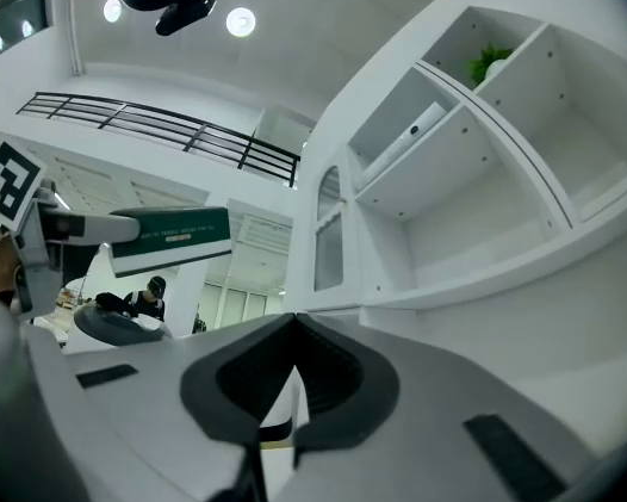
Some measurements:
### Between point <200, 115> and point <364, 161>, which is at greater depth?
point <200, 115>

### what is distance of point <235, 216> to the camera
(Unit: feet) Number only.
6.9

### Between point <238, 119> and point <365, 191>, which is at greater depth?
point <238, 119>

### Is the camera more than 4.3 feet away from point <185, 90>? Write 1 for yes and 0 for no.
1

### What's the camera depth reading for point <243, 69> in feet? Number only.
6.8

